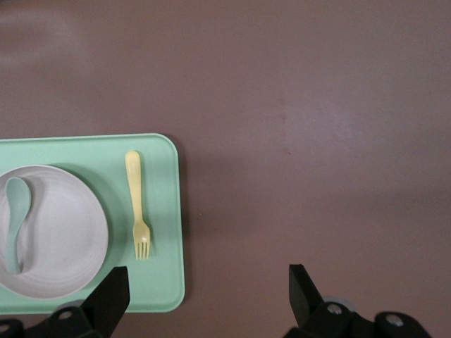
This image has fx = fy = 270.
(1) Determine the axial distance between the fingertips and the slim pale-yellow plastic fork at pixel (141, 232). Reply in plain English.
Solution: Something like 23.5 cm.
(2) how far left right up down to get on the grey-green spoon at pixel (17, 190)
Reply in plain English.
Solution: Correction is 28.9 cm to the left and 0.4 cm up.
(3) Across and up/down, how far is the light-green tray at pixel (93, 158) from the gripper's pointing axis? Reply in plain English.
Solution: To line the gripper up with the light-green tray at pixel (93, 158) in its own frame, it should move 18.5 cm to the left and 5.0 cm up.
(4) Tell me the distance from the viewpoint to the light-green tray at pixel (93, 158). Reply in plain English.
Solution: 40.2 cm, roughly.
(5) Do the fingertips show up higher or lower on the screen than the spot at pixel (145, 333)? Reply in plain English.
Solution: The fingertips are higher in the photo.
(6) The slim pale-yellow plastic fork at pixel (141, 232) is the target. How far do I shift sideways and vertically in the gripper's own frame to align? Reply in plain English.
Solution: Aligning the claw with the slim pale-yellow plastic fork at pixel (141, 232) in the gripper's frame takes 11.3 cm to the left and 5.9 cm down.
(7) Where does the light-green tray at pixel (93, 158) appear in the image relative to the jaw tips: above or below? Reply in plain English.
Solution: In the image, the light-green tray at pixel (93, 158) is above the jaw tips.
